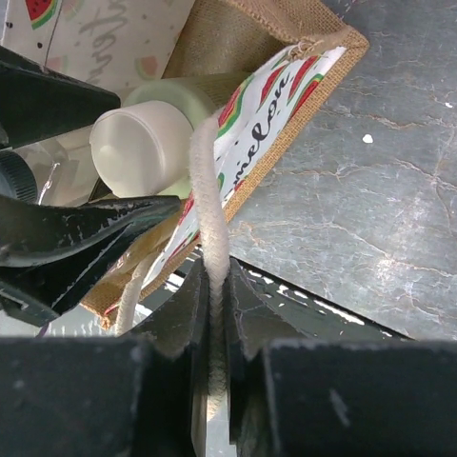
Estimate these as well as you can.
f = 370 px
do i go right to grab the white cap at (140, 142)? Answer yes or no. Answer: No
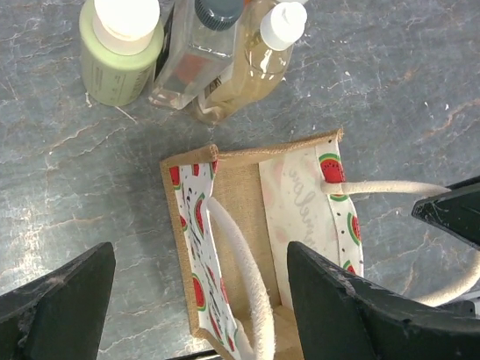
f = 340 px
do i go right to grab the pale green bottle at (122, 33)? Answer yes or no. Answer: No
